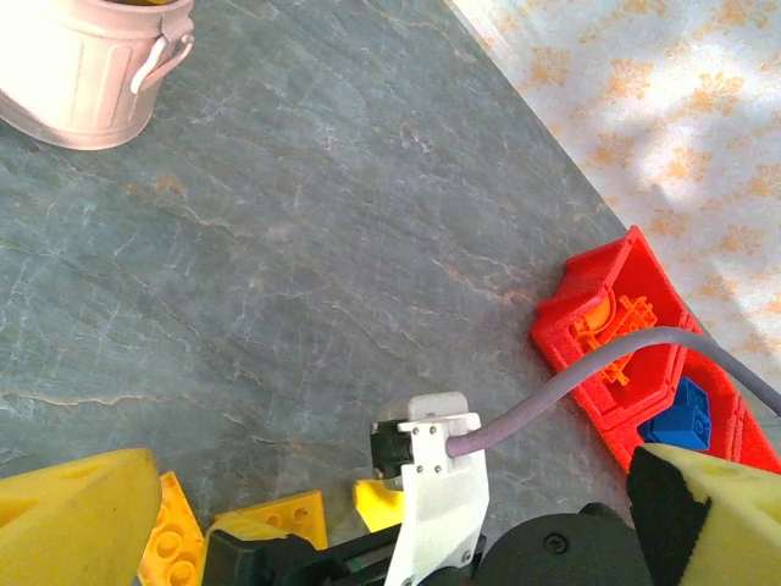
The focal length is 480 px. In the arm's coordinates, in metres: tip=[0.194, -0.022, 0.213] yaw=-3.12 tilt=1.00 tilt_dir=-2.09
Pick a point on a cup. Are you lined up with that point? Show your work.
Cup: pixel (86, 61)
Going straight down, the gripper lands at: (149, 473)
Offset right in the image ≈ -0.069 m
Offset up in the image ≈ 0.172 m
Image right, in the arm's axes = (cos(yaw), sin(yaw)) = (cos(-3.12), sin(-3.12)) = (-1.000, -0.022)
Image up, in the arm's axes = (-sin(yaw), cos(yaw)) = (0.022, -1.000)
Move = offset right × image right + offset up × image up = -0.069 × (-1.000, -0.022) + 0.172 × (0.022, -1.000) = (0.073, -0.170) m
New position = tip + move = (0.194, -0.022) + (0.073, -0.170) = (0.267, -0.192) m
Length of the move = √(0.073² + (-0.170)²) = 0.185 m
Lined up (within 0.02 m)? 0.185 ≥ 0.02, so no
